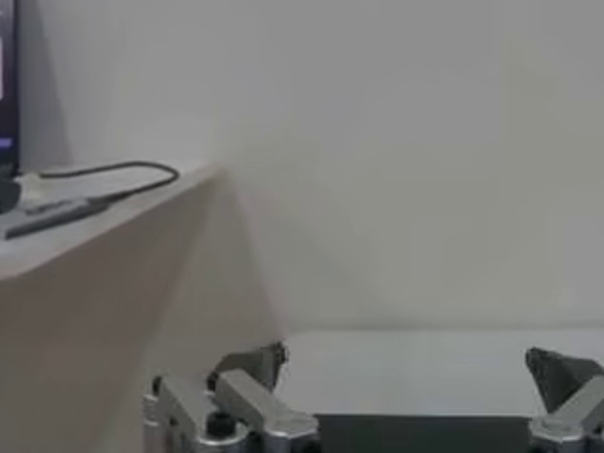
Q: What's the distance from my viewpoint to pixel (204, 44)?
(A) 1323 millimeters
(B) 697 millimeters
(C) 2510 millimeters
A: (B)
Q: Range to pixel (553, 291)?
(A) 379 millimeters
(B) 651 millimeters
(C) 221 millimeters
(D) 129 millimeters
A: (B)
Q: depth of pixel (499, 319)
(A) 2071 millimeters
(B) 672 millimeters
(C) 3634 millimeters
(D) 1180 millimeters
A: (B)
